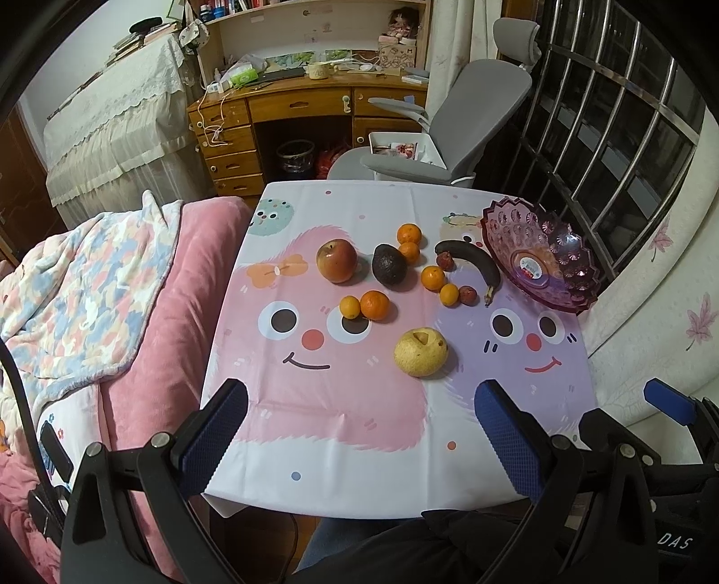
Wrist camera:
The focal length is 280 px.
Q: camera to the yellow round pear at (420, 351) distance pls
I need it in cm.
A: 33.6 cm
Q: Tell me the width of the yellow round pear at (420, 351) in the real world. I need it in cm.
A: 7.0 cm
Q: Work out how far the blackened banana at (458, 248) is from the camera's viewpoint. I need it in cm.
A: 47.0 cm
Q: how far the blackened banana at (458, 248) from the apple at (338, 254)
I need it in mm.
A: 218 mm
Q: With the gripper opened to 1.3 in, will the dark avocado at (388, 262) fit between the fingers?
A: no
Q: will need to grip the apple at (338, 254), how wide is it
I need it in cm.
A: 6.3 cm
